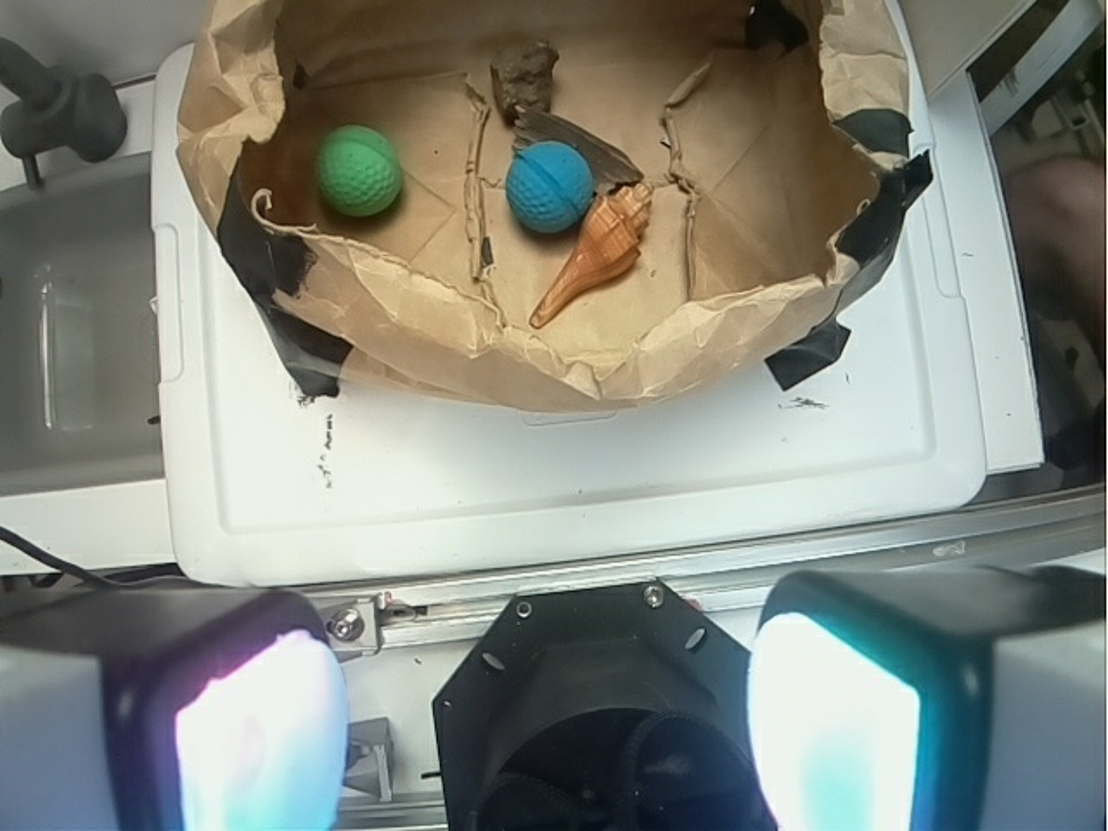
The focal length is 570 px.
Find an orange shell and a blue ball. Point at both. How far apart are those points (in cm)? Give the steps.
Orange shell: at (598, 255), depth: about 26.9 cm
Blue ball: at (551, 189), depth: about 25.1 cm
Offset across the image: about 3.3 cm
Depth offset = 26.9 - 25.1 = 1.8 cm
Distance = sqrt(offset across the image^2 + depth offset^2) = sqrt(3.3^2 + 1.8^2) = 3.8 cm
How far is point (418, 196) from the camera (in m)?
0.287
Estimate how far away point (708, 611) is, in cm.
27.5
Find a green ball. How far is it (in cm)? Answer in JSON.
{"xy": [359, 170], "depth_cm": 25.3}
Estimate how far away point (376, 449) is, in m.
0.282
